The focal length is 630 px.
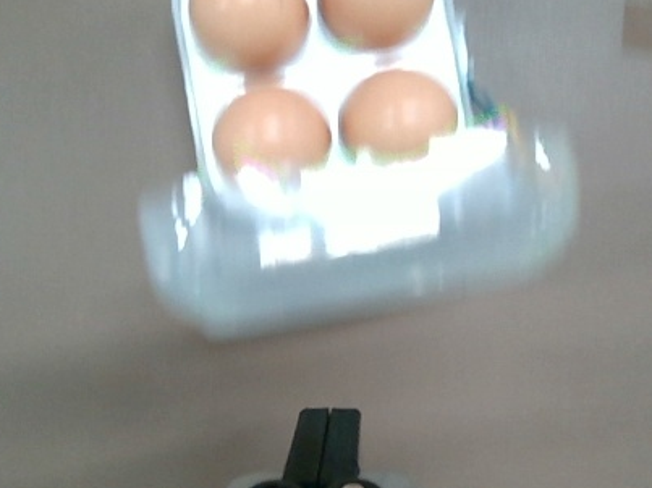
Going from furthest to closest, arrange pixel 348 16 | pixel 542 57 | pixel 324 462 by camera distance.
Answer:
pixel 542 57 → pixel 348 16 → pixel 324 462

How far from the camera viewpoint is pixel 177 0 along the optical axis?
253 millimetres

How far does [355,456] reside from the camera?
140 millimetres

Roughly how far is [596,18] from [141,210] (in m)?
0.209

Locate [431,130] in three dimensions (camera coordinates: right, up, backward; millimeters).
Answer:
(35, 38, -205)

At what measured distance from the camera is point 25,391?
265 mm

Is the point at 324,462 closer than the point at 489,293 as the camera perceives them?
Yes

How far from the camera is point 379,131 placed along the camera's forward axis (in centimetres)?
20.7

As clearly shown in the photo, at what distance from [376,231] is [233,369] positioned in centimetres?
9.1

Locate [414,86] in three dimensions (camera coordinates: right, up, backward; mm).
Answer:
(30, 54, -209)

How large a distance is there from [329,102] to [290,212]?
0.041 metres

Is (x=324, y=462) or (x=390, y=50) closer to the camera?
(x=324, y=462)

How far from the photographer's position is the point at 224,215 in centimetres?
22.0

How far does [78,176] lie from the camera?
260 mm

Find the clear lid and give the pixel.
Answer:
(358,235)

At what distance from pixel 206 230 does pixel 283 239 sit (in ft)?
0.087

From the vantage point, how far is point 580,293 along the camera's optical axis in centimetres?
26.4

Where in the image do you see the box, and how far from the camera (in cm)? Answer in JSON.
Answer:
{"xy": [314, 25], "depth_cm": 21.6}

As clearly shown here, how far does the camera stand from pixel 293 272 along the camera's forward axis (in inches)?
8.58
